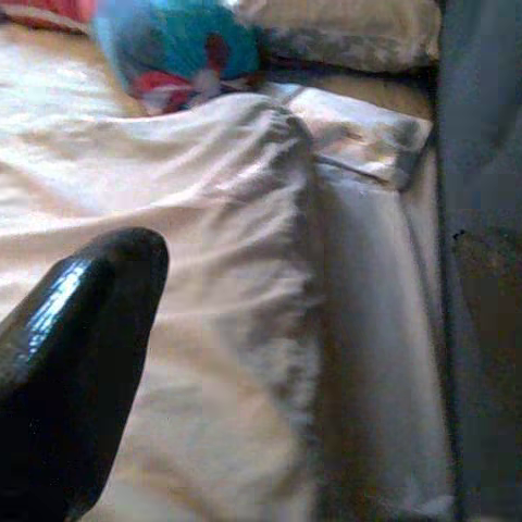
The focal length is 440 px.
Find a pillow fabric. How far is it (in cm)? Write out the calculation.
Location: (365, 35)
Endpoints: (262, 35), (438, 35)
Size in pixels = 438 - 262 = 176 px
Actual size ≈ 29.1 cm
Depth = focal length * actual size / size in pixels = 440 * 29.1 / 176 = 72.8 cm
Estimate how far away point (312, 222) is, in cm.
42.1
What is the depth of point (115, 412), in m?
0.073
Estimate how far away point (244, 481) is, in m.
0.211
